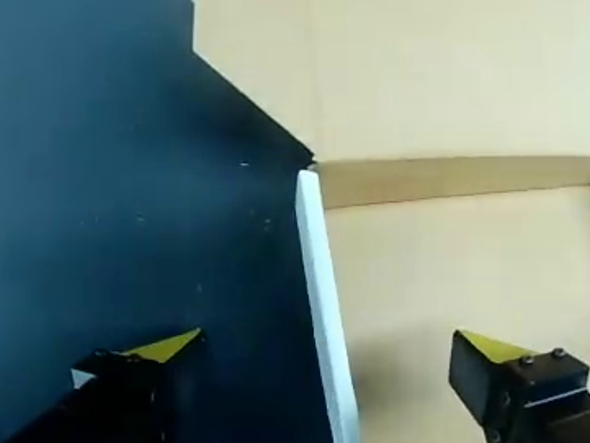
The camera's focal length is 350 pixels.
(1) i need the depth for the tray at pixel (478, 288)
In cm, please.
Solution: 14.3 cm
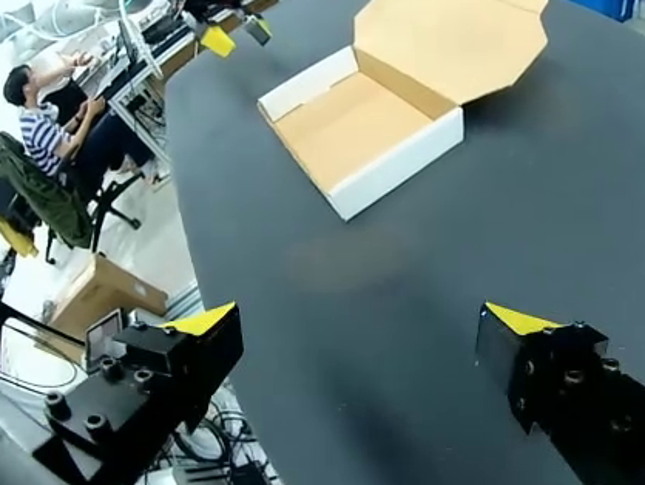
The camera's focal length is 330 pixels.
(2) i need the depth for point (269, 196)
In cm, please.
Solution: 33.8 cm
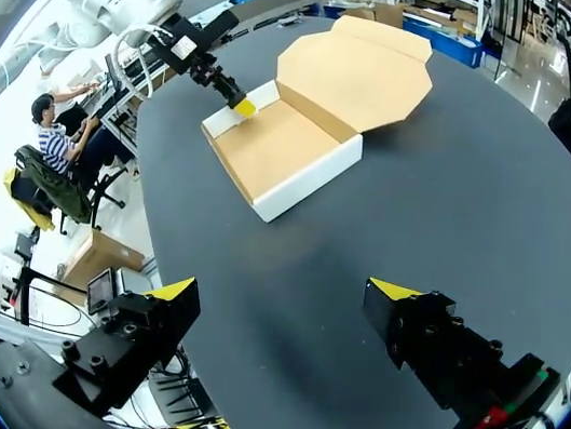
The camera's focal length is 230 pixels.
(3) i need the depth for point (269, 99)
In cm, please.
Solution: 35.7 cm
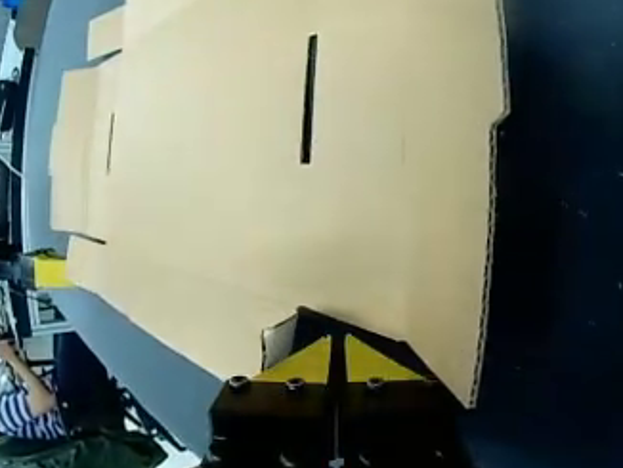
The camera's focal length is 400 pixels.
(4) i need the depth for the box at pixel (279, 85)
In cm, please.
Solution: 13.8 cm
